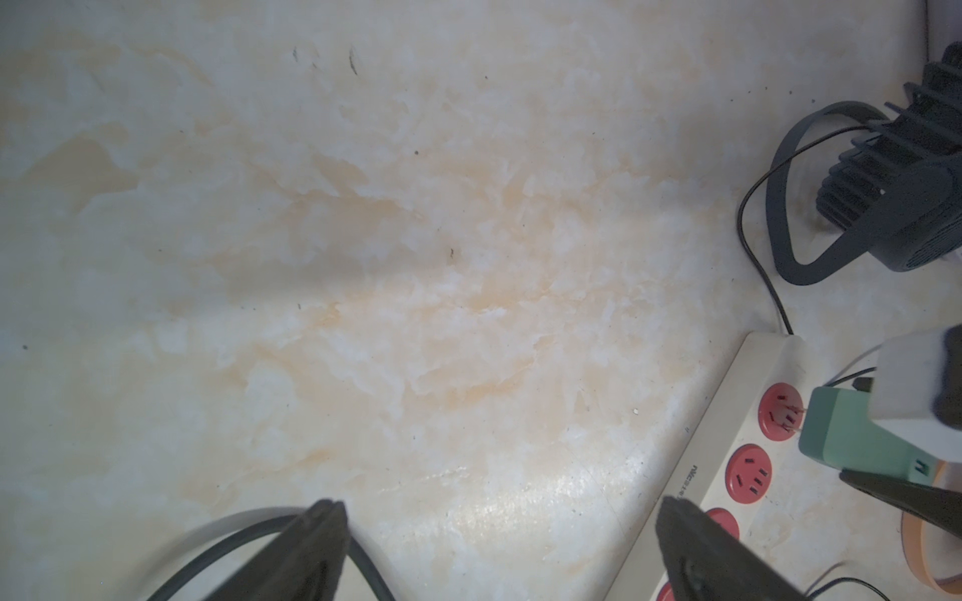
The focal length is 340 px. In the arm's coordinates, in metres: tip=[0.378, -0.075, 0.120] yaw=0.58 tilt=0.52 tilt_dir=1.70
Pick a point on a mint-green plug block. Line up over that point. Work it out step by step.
Mint-green plug block: pixel (843, 441)
Going straight down, the gripper lands at: (446, 404)
Offset right in the image: about 0.197 m
Offset up in the image: about -0.012 m
Image right, in the arm's axes = (cos(yaw), sin(yaw)) = (cos(0.58), sin(0.58)) = (0.836, 0.548)
Image up, in the arm's axes = (-sin(yaw), cos(yaw)) = (-0.548, 0.836)
Move = offset right * image right + offset up * image up = 0.197 * (0.836, 0.548) + (-0.012) * (-0.548, 0.836) = (0.171, 0.098) m
Target = tip + move = (0.378, -0.075) + (0.171, 0.098) = (0.549, 0.023) m
Length of the move = sqrt(0.171^2 + 0.098^2) = 0.197 m
Lined up already (within 0.02 m)? 0.197 >= 0.02, so no
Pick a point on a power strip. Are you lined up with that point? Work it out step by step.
Power strip: pixel (726, 470)
Going straight down, the gripper lands at: (446, 404)
Offset right in the image: about 0.176 m
Offset up in the image: about -0.044 m
Image right, in the arm's axes = (cos(yaw), sin(yaw)) = (cos(0.58), sin(0.58)) = (0.836, 0.548)
Image up, in the arm's axes = (-sin(yaw), cos(yaw)) = (-0.548, 0.836)
Move = offset right * image right + offset up * image up = 0.176 * (0.836, 0.548) + (-0.044) * (-0.548, 0.836) = (0.171, 0.060) m
Target = tip + move = (0.378, -0.075) + (0.171, 0.060) = (0.549, -0.015) m
Length of the move = sqrt(0.171^2 + 0.060^2) = 0.181 m
Lined up (within 0.02 m)? 0.181 >= 0.02, so no
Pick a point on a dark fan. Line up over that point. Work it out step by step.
Dark fan: pixel (890, 193)
Going straight down, the gripper lands at: (446, 404)
Offset right in the image: about 0.234 m
Offset up in the image: about 0.113 m
Image right, in the arm's axes = (cos(yaw), sin(yaw)) = (cos(0.58), sin(0.58)) = (0.836, 0.548)
Image up, in the arm's axes = (-sin(yaw), cos(yaw)) = (-0.548, 0.836)
Move = offset right * image right + offset up * image up = 0.234 * (0.836, 0.548) + 0.113 * (-0.548, 0.836) = (0.134, 0.223) m
Target = tip + move = (0.378, -0.075) + (0.134, 0.223) = (0.512, 0.148) m
Length of the move = sqrt(0.134^2 + 0.223^2) = 0.260 m
Lined up already (within 0.02 m)? 0.260 >= 0.02, so no
